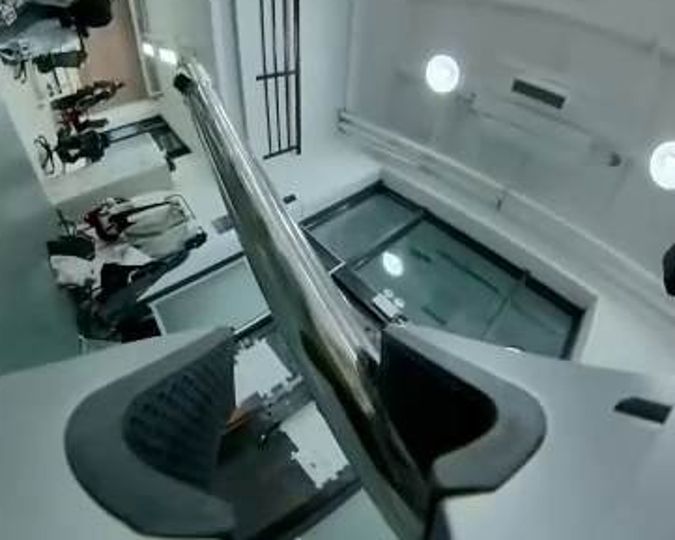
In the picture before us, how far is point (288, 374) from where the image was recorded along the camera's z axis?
8.952 ft

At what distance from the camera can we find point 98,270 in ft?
8.144

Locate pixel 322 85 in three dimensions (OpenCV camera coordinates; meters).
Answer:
(-0.216, -3.112, 4.095)

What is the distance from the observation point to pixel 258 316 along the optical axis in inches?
119.09

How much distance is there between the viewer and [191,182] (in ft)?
13.006

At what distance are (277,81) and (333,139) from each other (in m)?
1.830

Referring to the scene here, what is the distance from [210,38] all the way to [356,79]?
2811 millimetres

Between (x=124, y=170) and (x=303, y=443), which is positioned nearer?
(x=303, y=443)

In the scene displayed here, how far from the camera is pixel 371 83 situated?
457.3 cm

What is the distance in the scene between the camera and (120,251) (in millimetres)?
2535

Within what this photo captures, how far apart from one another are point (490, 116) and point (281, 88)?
3.188 m

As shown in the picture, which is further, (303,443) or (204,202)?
(204,202)

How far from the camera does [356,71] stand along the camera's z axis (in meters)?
4.219

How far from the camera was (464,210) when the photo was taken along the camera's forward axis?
3955mm

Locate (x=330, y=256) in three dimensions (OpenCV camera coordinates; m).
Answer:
(-0.092, -0.159, 3.583)

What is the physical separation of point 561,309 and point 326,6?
5585mm

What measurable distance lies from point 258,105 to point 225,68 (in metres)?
0.758

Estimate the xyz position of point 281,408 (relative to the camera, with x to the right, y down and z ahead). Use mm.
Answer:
(-476, 1260, 2523)

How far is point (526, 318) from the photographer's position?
3378 millimetres

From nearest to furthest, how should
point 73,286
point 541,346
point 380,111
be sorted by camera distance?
point 73,286, point 541,346, point 380,111

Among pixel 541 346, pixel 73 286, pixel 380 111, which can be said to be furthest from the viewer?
pixel 380 111

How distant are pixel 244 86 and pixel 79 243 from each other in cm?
269.0

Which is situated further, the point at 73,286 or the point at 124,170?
the point at 124,170
